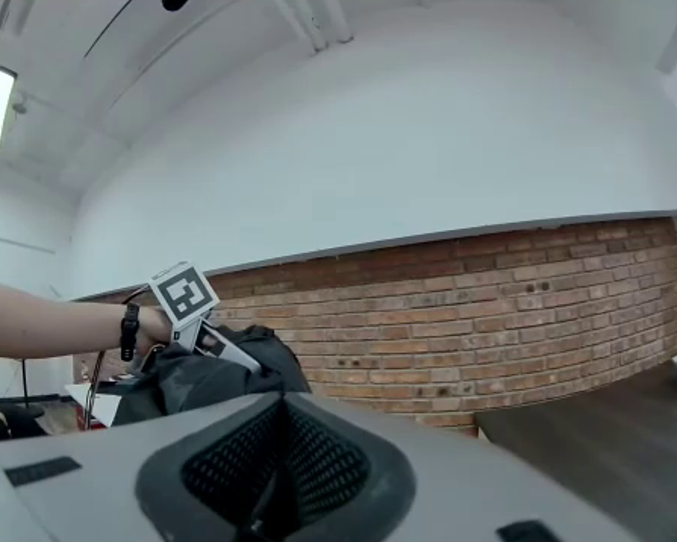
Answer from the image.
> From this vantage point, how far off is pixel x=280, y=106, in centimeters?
Approx. 108.7 cm
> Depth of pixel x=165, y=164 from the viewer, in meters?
Approx. 1.283 m
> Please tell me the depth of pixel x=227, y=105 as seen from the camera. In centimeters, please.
Approx. 120.7 cm
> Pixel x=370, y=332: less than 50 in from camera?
Yes
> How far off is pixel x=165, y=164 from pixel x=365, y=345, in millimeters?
Approx. 1783 mm
